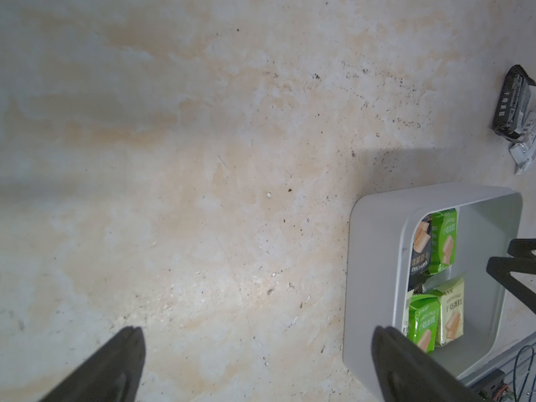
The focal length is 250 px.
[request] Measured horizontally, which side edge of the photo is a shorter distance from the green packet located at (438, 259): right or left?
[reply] right
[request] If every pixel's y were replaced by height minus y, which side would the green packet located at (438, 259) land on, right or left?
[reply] right
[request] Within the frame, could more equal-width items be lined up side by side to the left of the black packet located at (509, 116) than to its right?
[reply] yes
